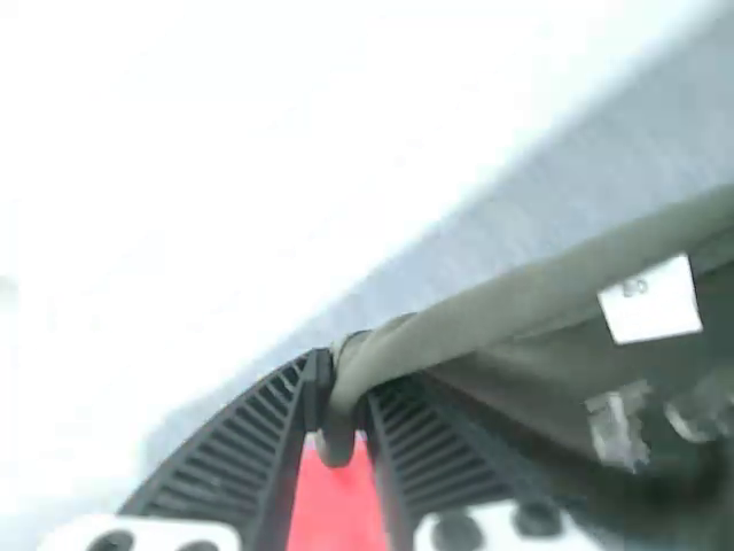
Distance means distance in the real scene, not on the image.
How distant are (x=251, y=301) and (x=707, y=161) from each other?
16.94 inches

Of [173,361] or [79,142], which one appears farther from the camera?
[173,361]

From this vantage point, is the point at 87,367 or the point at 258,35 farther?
the point at 87,367

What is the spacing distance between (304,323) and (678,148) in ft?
1.24

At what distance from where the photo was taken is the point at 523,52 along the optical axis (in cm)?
47.0

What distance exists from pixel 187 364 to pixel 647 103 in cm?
52.6

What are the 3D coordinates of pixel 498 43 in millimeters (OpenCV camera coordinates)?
(118, -206, 459)

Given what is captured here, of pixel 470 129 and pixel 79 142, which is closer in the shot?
pixel 79 142

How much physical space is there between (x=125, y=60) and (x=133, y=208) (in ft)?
0.42

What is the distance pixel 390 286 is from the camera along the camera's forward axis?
51.3 cm

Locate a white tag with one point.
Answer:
(650,302)

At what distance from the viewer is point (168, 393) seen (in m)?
0.60

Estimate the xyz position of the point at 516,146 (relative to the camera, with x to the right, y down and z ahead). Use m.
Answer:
(0.150, -0.128, 0.511)

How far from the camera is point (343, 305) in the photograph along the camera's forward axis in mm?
541

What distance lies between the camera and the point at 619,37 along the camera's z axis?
0.48m

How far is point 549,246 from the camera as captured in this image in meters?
0.43

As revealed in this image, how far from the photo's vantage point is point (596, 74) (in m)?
0.49

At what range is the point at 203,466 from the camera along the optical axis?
3.57 inches
